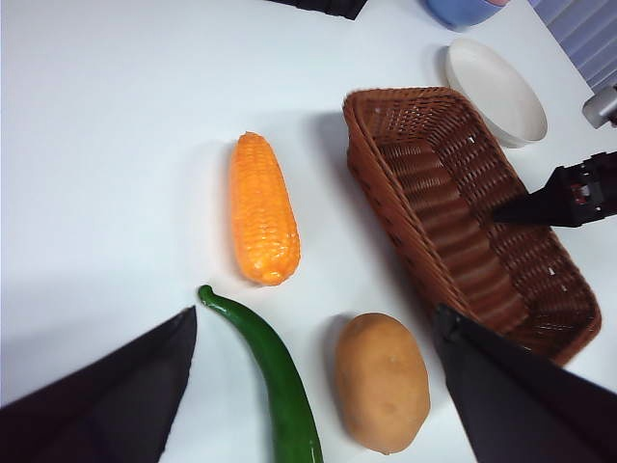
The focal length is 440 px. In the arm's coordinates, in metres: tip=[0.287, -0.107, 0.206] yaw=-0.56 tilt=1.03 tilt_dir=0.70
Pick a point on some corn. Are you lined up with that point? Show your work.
Corn: pixel (262, 207)
Spot straight below the gripper: (178, 430)
Offset right in the image ≈ 0.025 m
Offset up in the image ≈ 0.145 m
Image right, in the arm's axes = (cos(yaw), sin(yaw)) = (cos(-0.56), sin(-0.56)) = (0.847, -0.531)
Image up, in the arm's axes = (-sin(yaw), cos(yaw)) = (0.531, 0.847)
Move = offset right * image right + offset up * image up = 0.025 * (0.847, -0.531) + 0.145 * (0.531, 0.847) = (0.098, 0.110) m
Goal = tip + move = (0.287, -0.107) + (0.098, 0.110) = (0.385, 0.003) m
Distance to move = sqrt(0.098^2 + 0.110^2) = 0.147 m
Lined up (within 0.02 m)? 0.147 >= 0.02, so no
